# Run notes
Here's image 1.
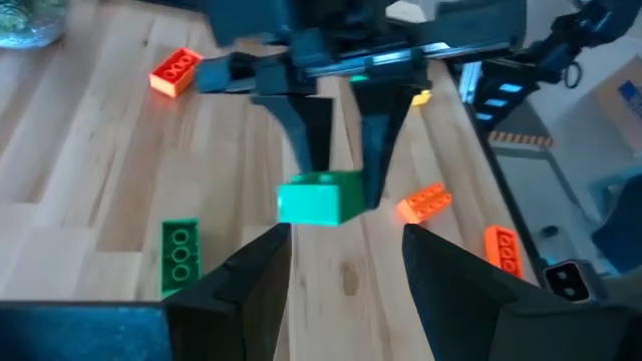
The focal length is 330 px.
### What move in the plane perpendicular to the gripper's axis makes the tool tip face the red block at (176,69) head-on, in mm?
192 millimetres left and 52 millimetres up in the gripper's own frame.

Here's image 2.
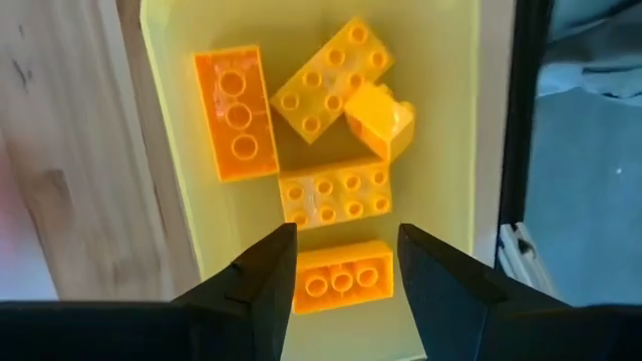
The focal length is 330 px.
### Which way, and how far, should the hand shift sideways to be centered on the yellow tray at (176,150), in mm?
96 millimetres left or so.

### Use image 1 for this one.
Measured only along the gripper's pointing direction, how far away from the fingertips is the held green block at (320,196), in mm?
Around 68 millimetres forward.

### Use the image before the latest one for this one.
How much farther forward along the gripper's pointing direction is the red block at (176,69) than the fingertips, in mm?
Something like 325 millimetres.

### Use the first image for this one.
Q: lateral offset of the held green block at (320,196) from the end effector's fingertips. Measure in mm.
12 millimetres left, roughly.

